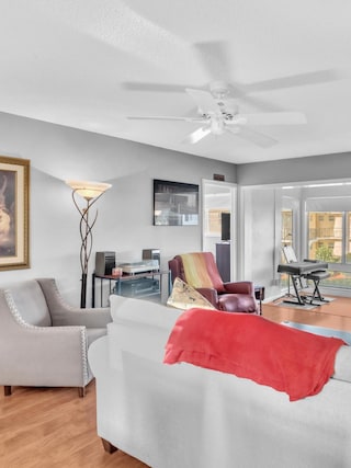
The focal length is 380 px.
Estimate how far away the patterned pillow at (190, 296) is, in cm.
262.4
